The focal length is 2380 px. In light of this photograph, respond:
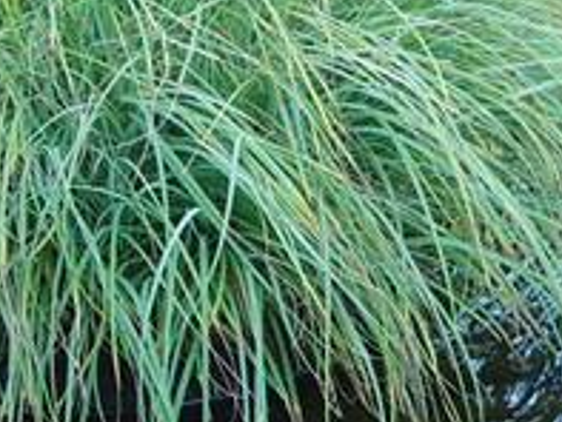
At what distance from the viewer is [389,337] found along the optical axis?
11.8 feet

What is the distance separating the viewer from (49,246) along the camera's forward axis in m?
3.73

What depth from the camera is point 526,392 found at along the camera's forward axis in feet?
13.4

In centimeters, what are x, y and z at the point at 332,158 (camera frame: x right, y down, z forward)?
(8, -8, 363)

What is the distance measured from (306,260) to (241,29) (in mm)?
381

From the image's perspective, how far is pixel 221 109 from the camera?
12.0 ft

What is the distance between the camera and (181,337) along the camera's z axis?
3573 mm

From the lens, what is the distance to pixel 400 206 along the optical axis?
3.77 m

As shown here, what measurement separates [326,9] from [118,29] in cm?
33

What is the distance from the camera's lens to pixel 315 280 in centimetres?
370

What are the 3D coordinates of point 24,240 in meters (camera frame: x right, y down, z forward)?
(-0.39, 0.05, 3.61)

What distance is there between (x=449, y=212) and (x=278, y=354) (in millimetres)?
397

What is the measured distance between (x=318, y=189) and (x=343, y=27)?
0.28 metres

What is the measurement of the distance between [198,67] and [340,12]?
0.29m

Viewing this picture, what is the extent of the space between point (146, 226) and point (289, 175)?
0.24 meters

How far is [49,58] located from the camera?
3.74 meters

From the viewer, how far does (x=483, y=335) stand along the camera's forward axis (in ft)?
13.9

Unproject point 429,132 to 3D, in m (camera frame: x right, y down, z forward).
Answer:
(0.22, -0.12, 3.60)
